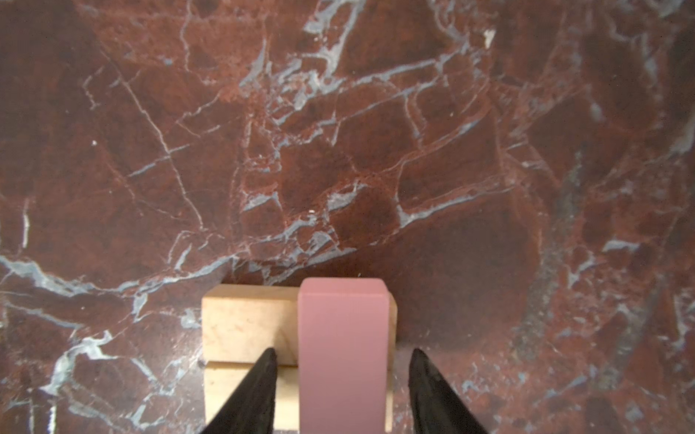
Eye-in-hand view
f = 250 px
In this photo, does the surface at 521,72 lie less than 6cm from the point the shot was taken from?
Nope
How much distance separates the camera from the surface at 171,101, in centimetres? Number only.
10.1
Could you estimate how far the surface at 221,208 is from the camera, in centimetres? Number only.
10.6
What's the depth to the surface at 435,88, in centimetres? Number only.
10.3
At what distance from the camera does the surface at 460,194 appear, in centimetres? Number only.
10.7
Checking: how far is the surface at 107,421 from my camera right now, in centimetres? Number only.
11.5
